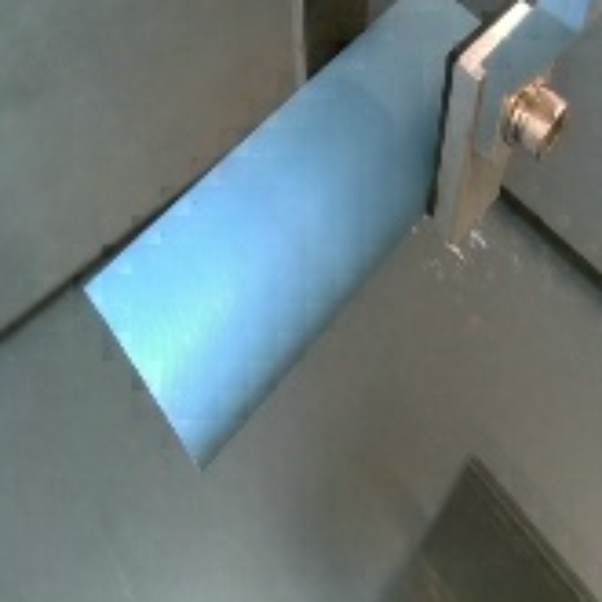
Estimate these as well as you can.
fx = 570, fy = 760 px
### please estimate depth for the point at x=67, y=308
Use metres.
Close to 0.328 metres.

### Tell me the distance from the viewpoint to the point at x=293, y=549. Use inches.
Depth: 10.3 inches.

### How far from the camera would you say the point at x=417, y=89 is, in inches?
Estimated at 5.2 inches.

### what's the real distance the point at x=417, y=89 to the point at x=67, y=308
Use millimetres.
Around 254 millimetres, point to point.

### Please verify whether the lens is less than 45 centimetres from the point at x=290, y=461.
yep

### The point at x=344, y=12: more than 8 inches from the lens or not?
nope

